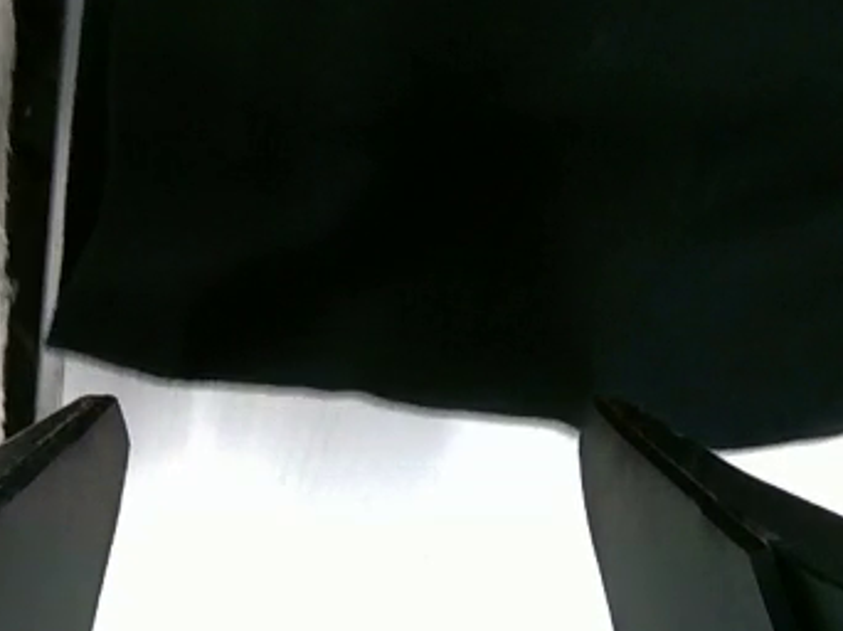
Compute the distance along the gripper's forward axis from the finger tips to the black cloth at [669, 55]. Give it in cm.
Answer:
Around 2.8 cm.
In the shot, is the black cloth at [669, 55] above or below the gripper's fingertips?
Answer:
Above.
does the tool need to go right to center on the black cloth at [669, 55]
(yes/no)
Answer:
Yes.
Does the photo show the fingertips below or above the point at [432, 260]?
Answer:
Below.
